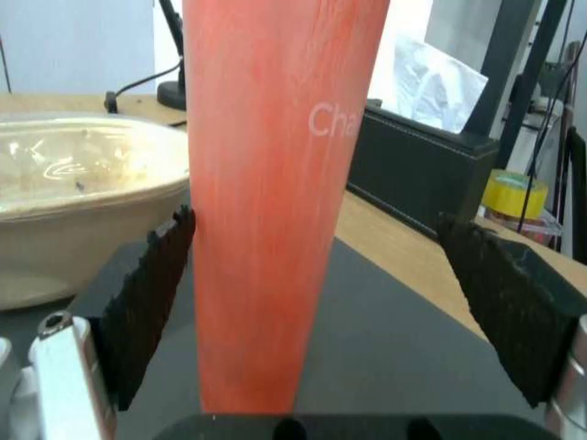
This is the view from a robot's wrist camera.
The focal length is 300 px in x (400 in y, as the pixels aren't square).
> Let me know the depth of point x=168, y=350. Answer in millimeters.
207 mm.
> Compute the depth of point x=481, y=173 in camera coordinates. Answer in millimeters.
373 mm.
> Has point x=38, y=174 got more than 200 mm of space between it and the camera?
Yes.
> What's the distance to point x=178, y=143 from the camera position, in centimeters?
27.6 cm.
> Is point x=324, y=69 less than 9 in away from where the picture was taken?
Yes.
